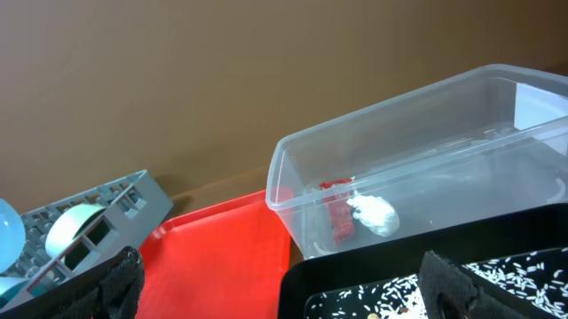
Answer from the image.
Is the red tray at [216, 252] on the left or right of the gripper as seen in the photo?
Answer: left
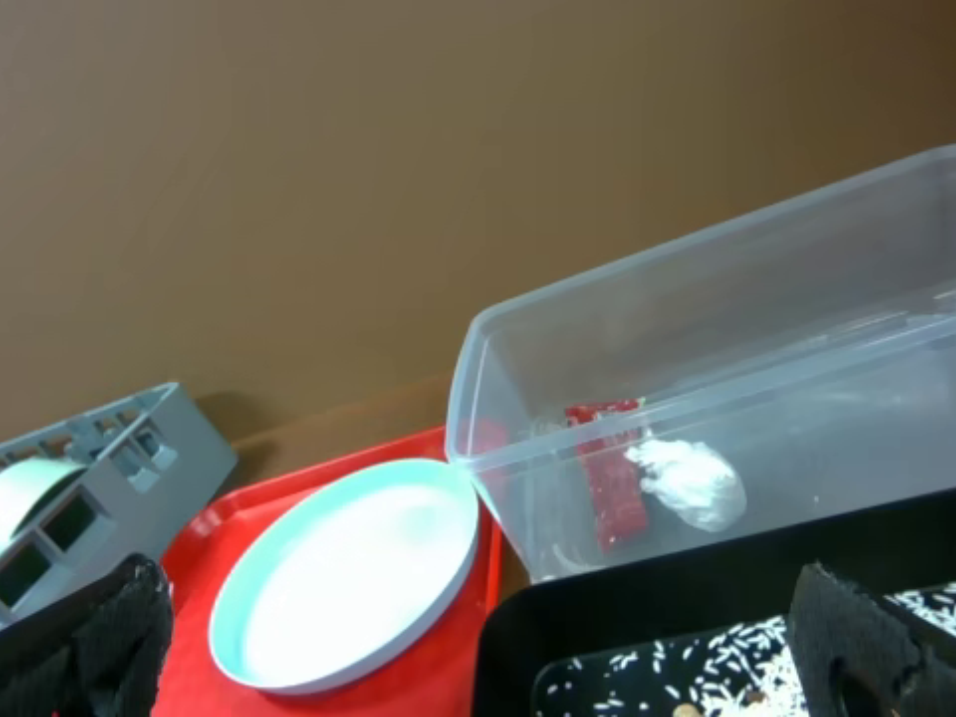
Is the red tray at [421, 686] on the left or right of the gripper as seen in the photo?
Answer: left
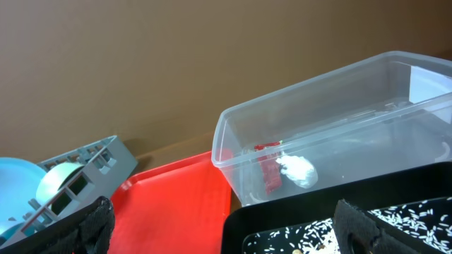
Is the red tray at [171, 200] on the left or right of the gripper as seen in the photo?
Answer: left
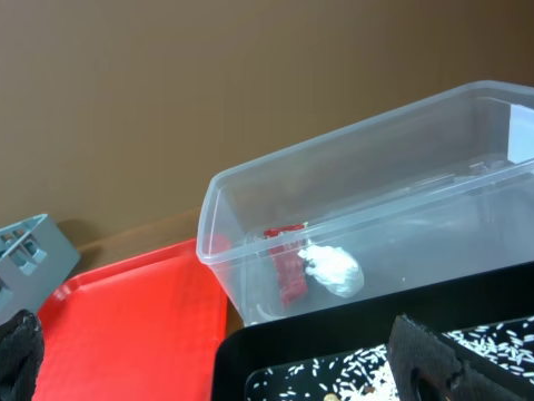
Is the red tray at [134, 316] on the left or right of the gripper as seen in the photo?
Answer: left
